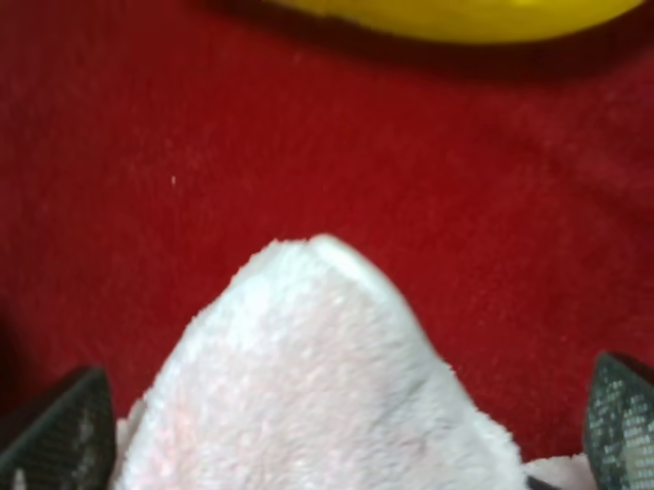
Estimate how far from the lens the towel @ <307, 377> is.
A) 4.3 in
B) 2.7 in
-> A) 4.3 in
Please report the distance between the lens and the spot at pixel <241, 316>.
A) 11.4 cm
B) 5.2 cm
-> A) 11.4 cm
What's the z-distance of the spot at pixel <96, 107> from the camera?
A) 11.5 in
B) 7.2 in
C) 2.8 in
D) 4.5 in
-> B) 7.2 in
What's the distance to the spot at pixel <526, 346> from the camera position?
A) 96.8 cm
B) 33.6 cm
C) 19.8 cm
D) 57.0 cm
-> C) 19.8 cm
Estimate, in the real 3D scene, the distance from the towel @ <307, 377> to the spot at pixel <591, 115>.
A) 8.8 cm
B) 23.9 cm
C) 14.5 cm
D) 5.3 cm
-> C) 14.5 cm
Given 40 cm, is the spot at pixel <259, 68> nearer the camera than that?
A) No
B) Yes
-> B) Yes
